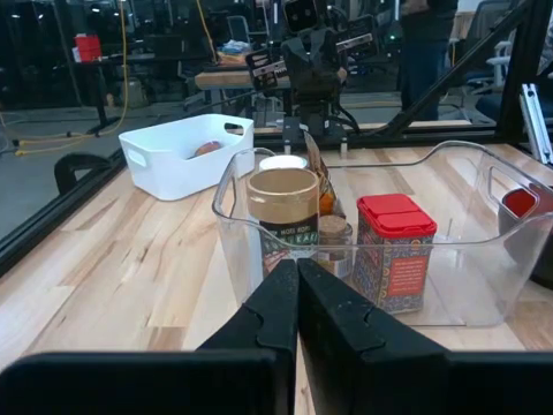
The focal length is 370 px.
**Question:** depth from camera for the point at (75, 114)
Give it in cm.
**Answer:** 454.1 cm

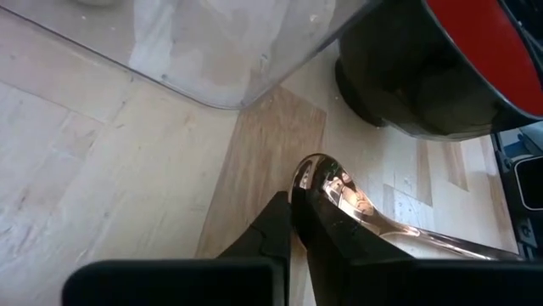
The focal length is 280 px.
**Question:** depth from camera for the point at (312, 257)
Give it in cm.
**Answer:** 8.3 cm

